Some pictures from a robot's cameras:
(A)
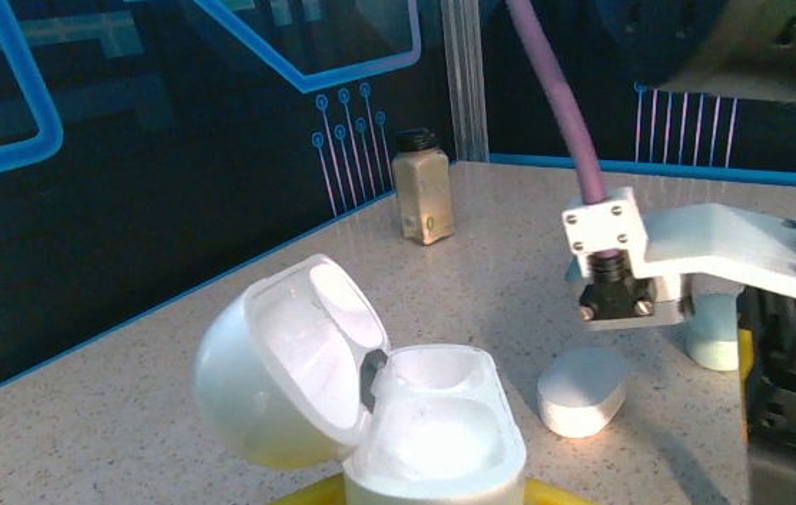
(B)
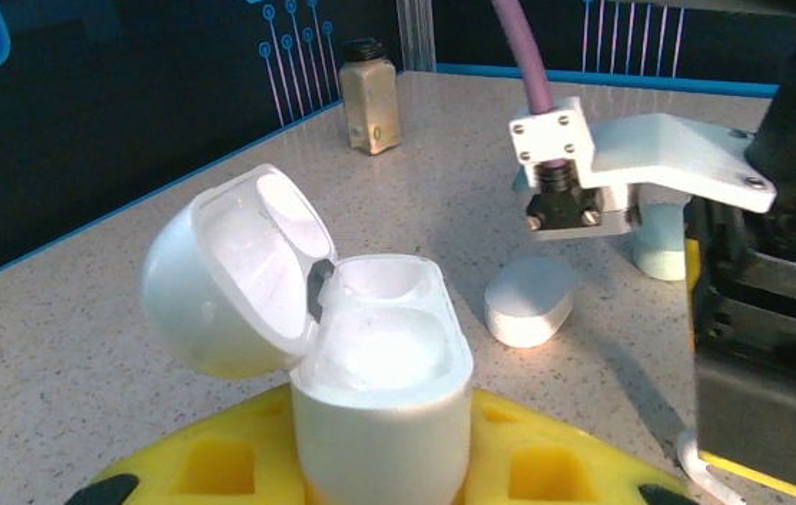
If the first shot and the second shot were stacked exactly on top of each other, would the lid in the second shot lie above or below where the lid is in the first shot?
Above.
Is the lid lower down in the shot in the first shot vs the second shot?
Yes.
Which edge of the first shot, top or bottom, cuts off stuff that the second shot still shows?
Bottom.
